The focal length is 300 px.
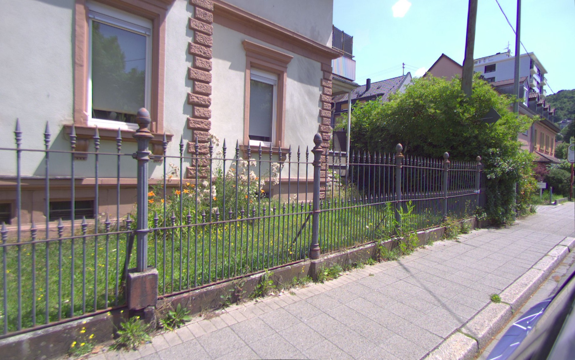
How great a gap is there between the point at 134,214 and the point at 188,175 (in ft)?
3.84

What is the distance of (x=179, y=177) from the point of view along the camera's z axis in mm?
5801

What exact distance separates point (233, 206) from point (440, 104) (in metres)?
6.99

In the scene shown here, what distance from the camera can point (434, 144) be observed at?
408 inches

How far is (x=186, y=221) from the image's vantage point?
5.11m

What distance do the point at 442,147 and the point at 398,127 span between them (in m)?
1.64

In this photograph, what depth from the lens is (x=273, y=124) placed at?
8.55m

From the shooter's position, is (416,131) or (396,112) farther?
(396,112)

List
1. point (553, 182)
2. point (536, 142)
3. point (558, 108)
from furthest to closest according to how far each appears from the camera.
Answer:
point (558, 108) > point (536, 142) > point (553, 182)

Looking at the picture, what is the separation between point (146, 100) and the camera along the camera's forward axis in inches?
220

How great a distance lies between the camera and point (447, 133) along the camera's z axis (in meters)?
8.81

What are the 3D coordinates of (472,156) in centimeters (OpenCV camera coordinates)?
(550, -57, 867)

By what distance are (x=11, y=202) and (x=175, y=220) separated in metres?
2.29

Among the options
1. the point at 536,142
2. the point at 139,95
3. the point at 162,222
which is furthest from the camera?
the point at 536,142

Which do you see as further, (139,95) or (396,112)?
(396,112)

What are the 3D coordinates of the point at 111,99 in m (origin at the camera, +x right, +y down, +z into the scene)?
(-3.06, -1.31, 5.29)

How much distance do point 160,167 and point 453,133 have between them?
8151 millimetres

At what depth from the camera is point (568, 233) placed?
768 centimetres

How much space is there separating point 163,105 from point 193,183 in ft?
5.19

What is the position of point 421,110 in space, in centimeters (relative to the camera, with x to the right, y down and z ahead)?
(426, -196, 916)

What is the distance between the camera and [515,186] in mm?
8745

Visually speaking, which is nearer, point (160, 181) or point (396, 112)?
point (160, 181)

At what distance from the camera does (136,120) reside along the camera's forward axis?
5582mm
